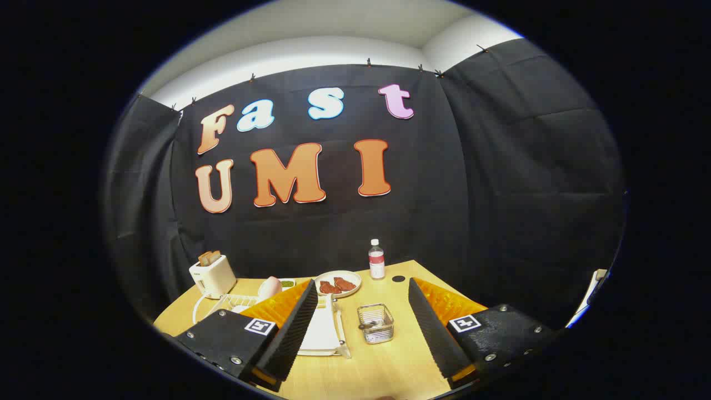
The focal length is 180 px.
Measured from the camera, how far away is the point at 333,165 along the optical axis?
0.799m

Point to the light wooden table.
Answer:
(389, 366)

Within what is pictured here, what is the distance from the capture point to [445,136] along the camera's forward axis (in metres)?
0.847

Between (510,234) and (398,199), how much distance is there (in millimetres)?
612

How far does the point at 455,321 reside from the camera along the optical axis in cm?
6.3

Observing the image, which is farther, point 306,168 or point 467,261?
point 467,261

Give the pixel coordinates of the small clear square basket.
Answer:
[375,324]

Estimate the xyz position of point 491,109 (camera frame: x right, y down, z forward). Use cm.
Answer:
(67.1, -57.4, 60.9)

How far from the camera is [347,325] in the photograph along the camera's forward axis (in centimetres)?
39.6

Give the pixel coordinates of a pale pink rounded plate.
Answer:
[269, 288]

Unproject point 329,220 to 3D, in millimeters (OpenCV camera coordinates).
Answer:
(-139, 70, 818)

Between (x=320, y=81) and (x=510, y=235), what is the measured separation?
1354 millimetres

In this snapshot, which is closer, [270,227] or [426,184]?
[270,227]

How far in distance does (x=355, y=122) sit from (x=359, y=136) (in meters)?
0.090

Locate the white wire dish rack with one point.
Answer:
(233,304)

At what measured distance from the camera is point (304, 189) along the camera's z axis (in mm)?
785

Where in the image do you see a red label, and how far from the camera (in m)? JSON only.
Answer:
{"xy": [376, 259], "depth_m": 0.666}

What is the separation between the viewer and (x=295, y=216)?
791 mm

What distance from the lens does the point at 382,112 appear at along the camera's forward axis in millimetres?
821

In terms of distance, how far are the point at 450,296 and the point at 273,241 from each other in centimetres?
83.8

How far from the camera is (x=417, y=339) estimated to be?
0.997 feet
